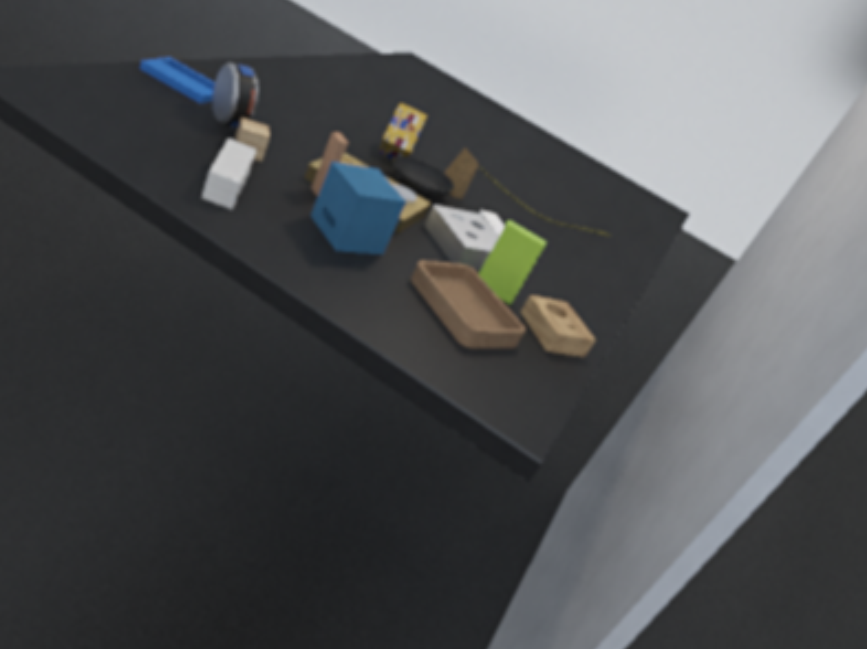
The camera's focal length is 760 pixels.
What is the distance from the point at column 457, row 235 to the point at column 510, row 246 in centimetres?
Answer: 8.9cm
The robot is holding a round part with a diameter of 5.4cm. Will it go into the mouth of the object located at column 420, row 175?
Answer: Yes
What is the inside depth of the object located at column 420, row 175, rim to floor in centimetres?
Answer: 2.0cm
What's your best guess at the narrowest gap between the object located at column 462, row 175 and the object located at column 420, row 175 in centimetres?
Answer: 2.0cm
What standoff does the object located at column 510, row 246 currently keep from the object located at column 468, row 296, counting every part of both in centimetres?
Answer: 1.7cm
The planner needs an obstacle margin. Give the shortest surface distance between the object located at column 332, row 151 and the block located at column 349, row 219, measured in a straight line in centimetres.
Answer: 4.9cm
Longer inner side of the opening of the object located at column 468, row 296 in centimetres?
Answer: 12.9cm
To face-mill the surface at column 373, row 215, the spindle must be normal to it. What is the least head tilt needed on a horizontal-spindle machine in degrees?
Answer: 0°
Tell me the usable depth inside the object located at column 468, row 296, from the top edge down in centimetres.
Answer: 1.8cm
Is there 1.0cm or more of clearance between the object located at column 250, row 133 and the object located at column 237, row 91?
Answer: Yes
